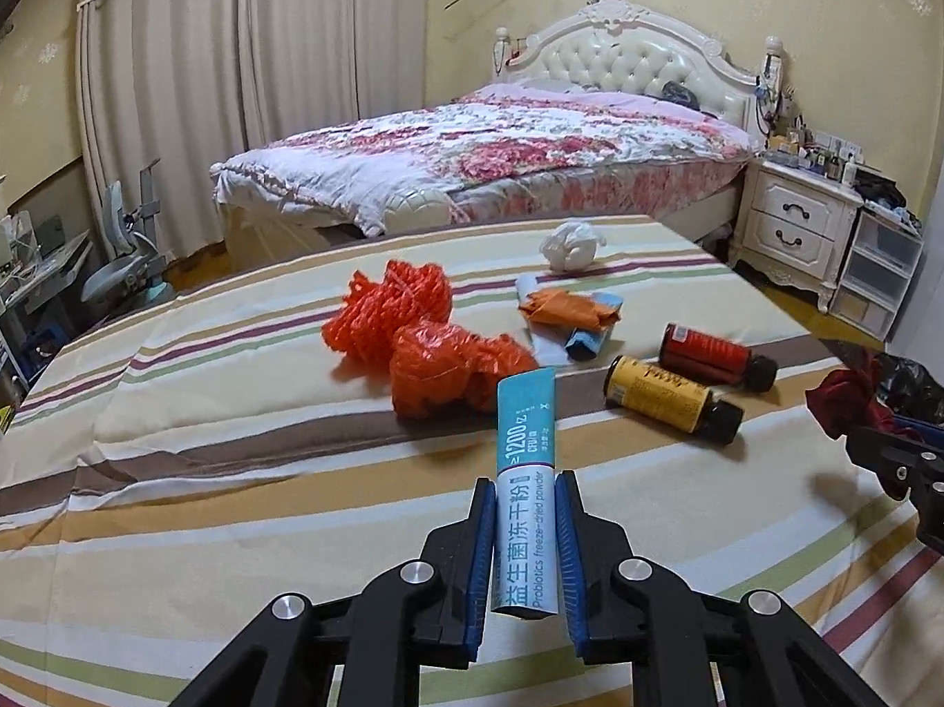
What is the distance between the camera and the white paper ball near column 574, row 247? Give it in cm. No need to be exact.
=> 31cm
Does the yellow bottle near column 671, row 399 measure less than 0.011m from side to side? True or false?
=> false
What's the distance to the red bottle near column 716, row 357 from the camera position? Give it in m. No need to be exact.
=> 0.22m
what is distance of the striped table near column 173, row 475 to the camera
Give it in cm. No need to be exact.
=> 17cm
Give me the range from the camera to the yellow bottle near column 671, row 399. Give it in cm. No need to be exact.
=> 19cm
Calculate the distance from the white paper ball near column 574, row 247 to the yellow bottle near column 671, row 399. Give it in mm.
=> 168mm
